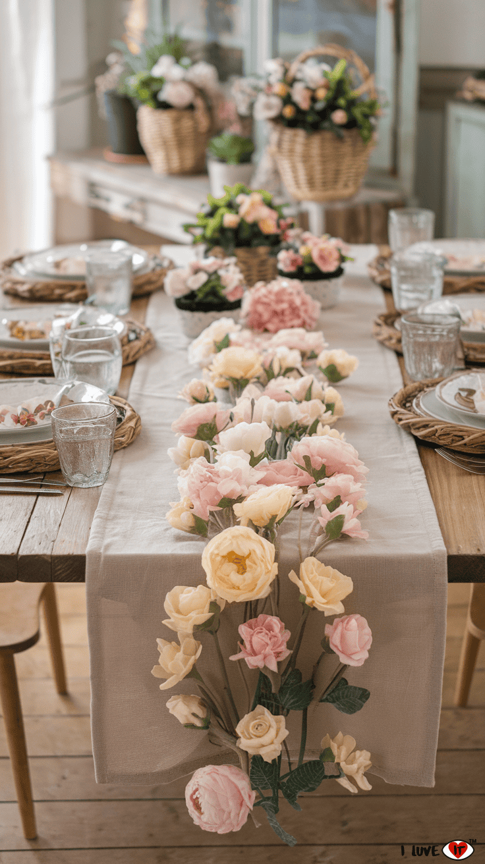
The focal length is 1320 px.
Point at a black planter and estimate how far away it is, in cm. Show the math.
Position in the image: (122, 124)
Opposite edges: (113, 90), (130, 155)
Apparent size = √((130 − 113)² + (155 − 90)²) = 67 px
True size ≈ 20.1 cm
Distance from the camera = focal length × true size ÷ apparent size = 1320 × 20.1 ÷ 67 = 396.0 cm
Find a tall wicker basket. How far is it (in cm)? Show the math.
Position in the image: (323, 149)
Opposite edges: (313, 201), (339, 45)
Apparent size = √((339 − 313)² + (201 − 45)²) = 158 px
True size ≈ 35.9 cm
Distance from the camera = focal length × true size ÷ apparent size = 1320 × 35.9 ÷ 158 = 299.9 cm
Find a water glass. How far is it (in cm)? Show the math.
Position in the image: (85, 442)
Opposite edges: (84, 402), (85, 487)
Apparent size = √((85 − 84)² + (487 − 402)²) = 85 px
True size ≈ 11.6 cm
Distance from the camera = focal length × true size ÷ apparent size = 1320 × 11.6 ÷ 85 = 180.1 cm
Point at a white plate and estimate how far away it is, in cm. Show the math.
Position in the image: (76, 252)
Opposite edges: (16, 268), (147, 252)
Apparent size = √((147 − 16)² + (268 − 252)²) = 132 px
True size ≈ 25.4 cm
Distance from the camera = focal length × true size ÷ apparent size = 1320 × 25.4 ÷ 132 = 254.0 cm
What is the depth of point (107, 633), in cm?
169.7
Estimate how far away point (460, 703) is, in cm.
234.8
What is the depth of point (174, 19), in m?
4.03
